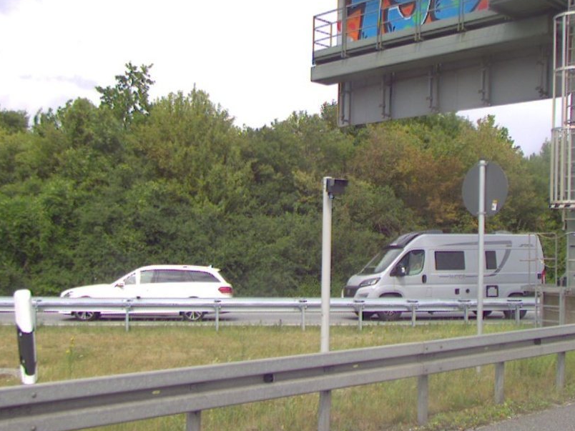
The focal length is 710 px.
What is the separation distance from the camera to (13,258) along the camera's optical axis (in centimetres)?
2715

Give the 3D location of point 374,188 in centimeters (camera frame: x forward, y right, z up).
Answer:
(3301, 396, 118)

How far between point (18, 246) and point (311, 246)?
11452 mm

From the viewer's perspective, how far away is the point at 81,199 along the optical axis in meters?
27.9

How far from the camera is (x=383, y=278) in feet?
65.3

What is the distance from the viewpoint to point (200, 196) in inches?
1128

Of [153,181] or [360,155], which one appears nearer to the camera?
[153,181]

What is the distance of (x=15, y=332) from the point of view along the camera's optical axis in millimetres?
14253

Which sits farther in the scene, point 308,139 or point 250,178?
point 308,139

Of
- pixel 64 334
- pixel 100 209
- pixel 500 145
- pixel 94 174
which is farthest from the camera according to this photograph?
pixel 500 145

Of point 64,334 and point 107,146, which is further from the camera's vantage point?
point 107,146

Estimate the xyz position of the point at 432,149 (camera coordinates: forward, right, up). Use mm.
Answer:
(32528, 6487, 2836)

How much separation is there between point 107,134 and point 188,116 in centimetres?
365

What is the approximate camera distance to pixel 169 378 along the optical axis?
907 centimetres

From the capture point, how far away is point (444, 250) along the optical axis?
20450 mm

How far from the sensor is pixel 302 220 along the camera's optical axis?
1165 inches

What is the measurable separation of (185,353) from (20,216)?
1748 centimetres

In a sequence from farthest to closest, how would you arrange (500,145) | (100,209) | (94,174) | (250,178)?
1. (500,145)
2. (250,178)
3. (94,174)
4. (100,209)

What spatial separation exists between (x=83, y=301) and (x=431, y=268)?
9.88 metres

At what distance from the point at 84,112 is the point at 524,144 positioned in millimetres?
19663

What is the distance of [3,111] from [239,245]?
97.7 ft

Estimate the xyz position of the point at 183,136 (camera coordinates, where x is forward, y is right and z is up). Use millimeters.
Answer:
(29243, -4296, 3122)

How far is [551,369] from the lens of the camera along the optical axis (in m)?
9.71
